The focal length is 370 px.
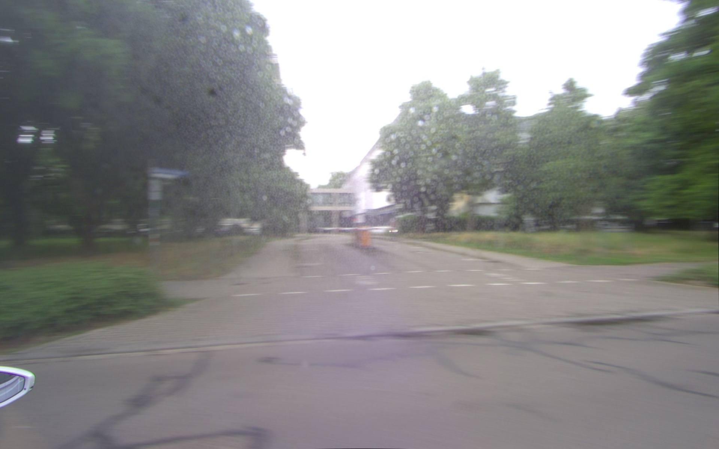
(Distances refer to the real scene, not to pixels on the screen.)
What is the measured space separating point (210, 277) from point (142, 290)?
4.01 metres

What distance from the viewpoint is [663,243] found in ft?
57.7

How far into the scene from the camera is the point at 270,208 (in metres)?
37.6

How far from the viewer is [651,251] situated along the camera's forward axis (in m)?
15.5

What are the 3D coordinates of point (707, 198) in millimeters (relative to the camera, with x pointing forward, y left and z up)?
(17560, -16610, 1500)

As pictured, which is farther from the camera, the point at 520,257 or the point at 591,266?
the point at 520,257

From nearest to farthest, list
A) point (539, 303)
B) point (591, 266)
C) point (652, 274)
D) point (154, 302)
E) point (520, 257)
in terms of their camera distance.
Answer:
point (154, 302) → point (539, 303) → point (652, 274) → point (591, 266) → point (520, 257)

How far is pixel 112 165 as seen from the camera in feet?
43.4

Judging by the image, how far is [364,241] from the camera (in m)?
20.0

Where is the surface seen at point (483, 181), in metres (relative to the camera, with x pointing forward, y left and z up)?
(25.08, -8.44, 3.25)

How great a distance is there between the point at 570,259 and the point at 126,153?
57.8ft

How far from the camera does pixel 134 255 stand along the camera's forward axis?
45.2 ft

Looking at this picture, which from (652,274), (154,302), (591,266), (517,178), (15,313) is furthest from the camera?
(517,178)

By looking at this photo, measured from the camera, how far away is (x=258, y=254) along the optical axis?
55.6ft

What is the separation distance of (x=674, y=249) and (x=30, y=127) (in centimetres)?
2610

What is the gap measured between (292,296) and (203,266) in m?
5.74

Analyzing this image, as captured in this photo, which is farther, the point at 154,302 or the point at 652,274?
the point at 652,274

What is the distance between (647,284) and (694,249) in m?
9.69

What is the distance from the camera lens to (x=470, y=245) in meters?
21.2

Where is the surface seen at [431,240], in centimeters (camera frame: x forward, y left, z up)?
(2708, -524, -68)

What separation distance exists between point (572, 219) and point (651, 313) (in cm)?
3974

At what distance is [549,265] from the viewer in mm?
12781

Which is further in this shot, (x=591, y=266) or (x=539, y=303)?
(x=591, y=266)
